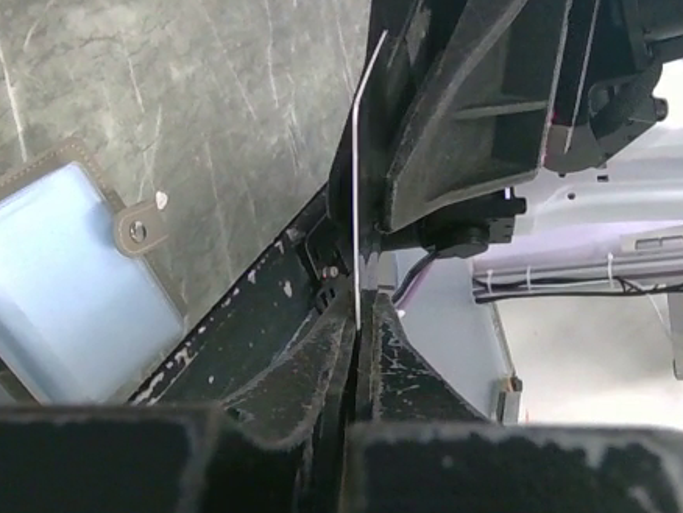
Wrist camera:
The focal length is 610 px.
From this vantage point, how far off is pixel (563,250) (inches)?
31.3 in

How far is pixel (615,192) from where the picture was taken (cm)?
42.9 cm

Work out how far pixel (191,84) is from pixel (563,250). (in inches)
22.6 in

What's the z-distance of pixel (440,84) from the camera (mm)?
148 mm

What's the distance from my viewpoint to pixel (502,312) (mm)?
1048 mm

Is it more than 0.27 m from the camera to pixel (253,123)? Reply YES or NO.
YES

